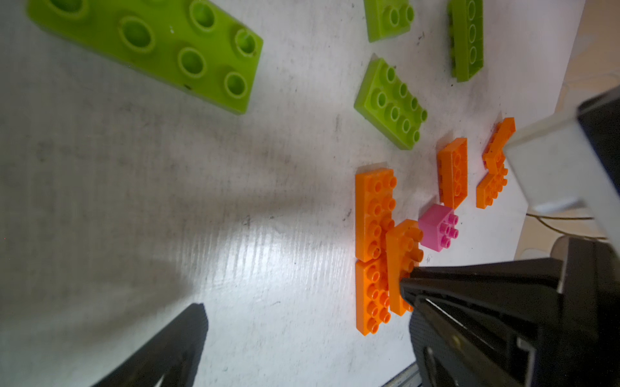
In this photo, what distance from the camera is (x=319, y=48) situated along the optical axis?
0.119 metres

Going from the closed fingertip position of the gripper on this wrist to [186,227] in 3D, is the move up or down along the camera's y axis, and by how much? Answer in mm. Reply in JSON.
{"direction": "up", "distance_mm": 36}

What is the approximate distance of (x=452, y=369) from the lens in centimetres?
6.9

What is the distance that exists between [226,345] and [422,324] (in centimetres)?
10.3

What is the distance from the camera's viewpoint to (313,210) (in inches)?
5.42

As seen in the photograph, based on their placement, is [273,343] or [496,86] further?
[496,86]

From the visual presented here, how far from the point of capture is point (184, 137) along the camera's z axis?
0.091 m

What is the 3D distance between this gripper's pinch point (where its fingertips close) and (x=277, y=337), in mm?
63

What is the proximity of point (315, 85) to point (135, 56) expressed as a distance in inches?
3.17

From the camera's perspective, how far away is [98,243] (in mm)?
82

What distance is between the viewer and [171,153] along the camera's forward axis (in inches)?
3.54

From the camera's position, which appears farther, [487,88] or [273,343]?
[487,88]

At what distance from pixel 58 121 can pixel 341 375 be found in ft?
0.782

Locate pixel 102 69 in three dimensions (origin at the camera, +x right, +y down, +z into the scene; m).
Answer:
(-0.071, -0.040, 0.074)

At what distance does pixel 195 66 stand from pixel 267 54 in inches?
1.48

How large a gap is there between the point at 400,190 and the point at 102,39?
192 millimetres

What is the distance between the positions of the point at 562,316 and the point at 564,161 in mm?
71

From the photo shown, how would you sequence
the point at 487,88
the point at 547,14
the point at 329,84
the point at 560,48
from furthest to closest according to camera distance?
the point at 560,48 > the point at 547,14 > the point at 487,88 > the point at 329,84

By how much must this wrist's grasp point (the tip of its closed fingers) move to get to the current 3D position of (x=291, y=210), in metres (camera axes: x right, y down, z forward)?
(-0.010, -0.040, 0.033)

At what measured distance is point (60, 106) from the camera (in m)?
0.070

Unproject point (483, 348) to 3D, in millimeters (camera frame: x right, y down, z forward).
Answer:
(107, 89, 132)

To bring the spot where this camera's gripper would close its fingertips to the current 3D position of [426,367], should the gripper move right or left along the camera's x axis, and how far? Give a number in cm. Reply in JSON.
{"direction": "right", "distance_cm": 4.5}

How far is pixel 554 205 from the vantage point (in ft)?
0.270

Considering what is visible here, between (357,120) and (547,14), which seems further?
(547,14)

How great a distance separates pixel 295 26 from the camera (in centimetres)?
10.9

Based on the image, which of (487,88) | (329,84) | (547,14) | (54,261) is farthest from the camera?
(547,14)

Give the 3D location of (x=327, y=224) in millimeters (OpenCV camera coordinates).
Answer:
(13, 21, 147)
